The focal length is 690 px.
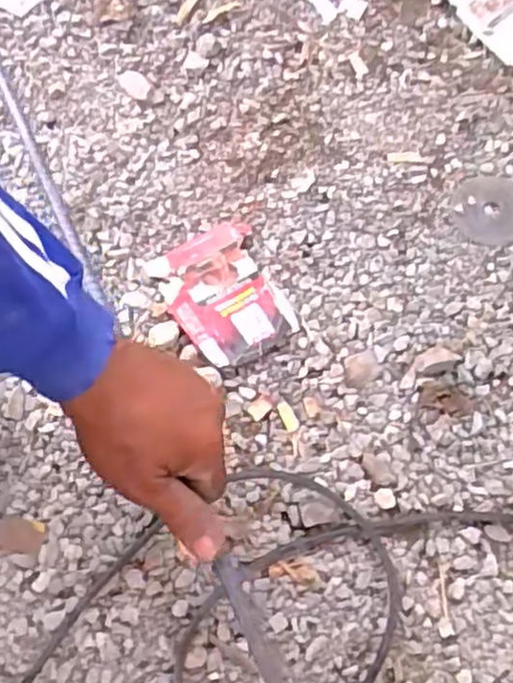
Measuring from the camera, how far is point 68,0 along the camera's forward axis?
65.4cm

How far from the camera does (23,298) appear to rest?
0.328 m

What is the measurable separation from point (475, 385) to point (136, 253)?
282mm

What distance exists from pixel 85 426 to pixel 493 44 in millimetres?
539

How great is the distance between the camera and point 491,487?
0.491 m

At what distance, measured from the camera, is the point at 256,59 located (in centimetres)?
63.9

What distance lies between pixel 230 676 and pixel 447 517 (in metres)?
0.180

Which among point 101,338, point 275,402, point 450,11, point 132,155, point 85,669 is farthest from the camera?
point 450,11

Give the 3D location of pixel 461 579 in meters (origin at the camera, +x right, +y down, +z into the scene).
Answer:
(0.139, 0.161, 0.472)

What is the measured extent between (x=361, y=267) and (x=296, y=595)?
0.254 metres

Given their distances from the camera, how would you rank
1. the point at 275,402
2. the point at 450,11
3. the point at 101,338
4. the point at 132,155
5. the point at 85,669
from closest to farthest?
the point at 101,338, the point at 85,669, the point at 275,402, the point at 132,155, the point at 450,11

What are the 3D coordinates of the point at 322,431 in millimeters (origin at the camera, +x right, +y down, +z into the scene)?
(48, 66, 509)

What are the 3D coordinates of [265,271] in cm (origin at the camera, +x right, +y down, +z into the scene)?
(0.7, -5.7, 55.7)

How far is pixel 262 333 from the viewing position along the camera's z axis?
52.8 centimetres

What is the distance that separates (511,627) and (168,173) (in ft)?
1.410

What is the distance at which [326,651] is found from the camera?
455 mm

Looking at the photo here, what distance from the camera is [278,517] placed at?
487mm

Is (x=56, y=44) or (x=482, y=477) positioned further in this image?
(x=56, y=44)

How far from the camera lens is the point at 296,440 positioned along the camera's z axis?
50.7 cm

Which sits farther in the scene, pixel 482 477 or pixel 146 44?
pixel 146 44

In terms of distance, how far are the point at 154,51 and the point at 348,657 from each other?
0.533m

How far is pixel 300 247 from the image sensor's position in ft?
1.853

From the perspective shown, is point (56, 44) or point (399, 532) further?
point (56, 44)
